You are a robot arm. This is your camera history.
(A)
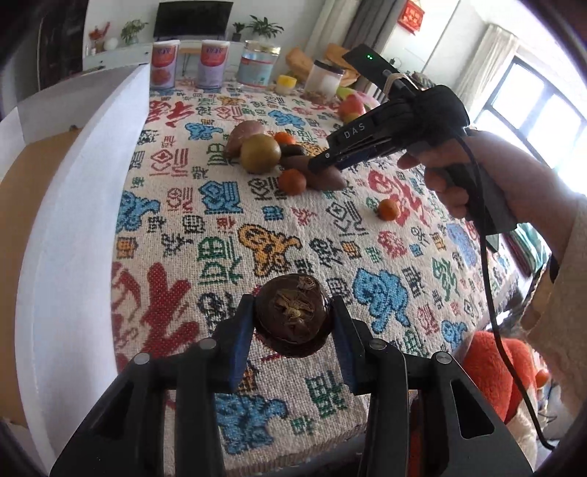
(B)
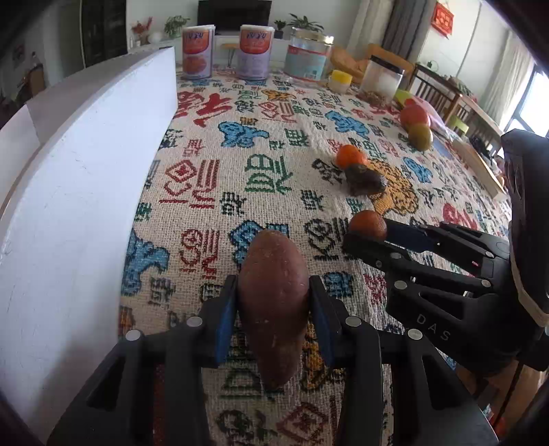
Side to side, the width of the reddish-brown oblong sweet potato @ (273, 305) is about 3.3 cm.
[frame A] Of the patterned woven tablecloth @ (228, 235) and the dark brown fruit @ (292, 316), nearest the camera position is the dark brown fruit.
